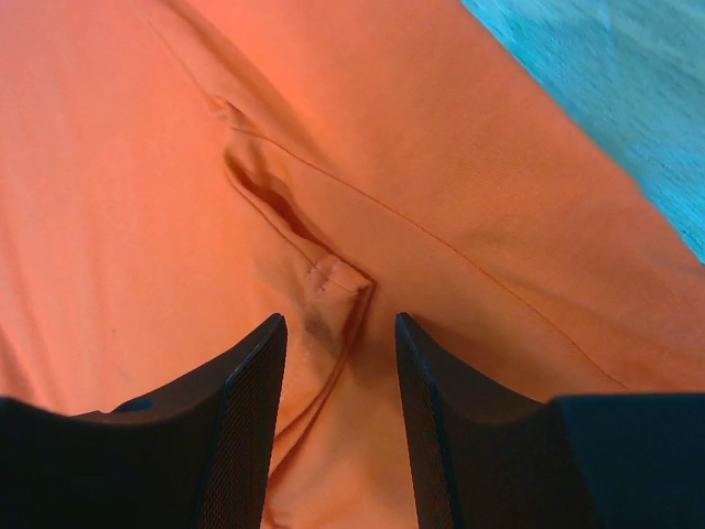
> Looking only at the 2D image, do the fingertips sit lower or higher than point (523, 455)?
The fingertips are higher in the 2D image.
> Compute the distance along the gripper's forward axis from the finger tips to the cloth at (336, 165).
Close to 37 mm.
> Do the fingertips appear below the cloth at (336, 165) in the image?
Yes.
